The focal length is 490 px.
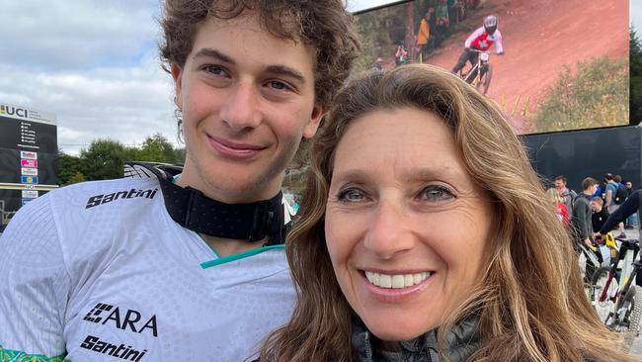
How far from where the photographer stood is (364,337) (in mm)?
1396

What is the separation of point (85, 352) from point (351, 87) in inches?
46.6

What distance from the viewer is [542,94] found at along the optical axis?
1975 cm

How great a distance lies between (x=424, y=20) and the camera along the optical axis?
24156 millimetres

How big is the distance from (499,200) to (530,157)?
275 mm

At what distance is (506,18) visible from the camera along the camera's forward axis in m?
21.2

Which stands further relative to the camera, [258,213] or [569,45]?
[569,45]

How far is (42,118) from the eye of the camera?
12.8 metres

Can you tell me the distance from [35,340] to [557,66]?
2120 cm

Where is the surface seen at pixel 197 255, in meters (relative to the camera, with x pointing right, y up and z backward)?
(-0.43, -0.26, -1.72)

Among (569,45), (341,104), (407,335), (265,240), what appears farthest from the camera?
(569,45)

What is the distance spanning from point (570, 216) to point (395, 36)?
62.0ft

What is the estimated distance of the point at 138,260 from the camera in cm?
167

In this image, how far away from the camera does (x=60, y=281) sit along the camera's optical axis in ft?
5.30

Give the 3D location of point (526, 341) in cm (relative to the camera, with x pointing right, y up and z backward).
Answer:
(51, -40, -123)

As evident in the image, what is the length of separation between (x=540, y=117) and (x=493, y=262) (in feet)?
67.2

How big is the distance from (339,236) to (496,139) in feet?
1.68

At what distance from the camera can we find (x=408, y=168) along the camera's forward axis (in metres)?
1.29

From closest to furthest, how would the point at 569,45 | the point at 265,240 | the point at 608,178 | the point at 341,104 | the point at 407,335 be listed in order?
1. the point at 407,335
2. the point at 341,104
3. the point at 265,240
4. the point at 608,178
5. the point at 569,45

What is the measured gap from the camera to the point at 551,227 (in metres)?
1.43

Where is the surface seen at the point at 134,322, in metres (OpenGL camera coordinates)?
(-0.59, -0.45, -1.55)

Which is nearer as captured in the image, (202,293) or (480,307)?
(480,307)
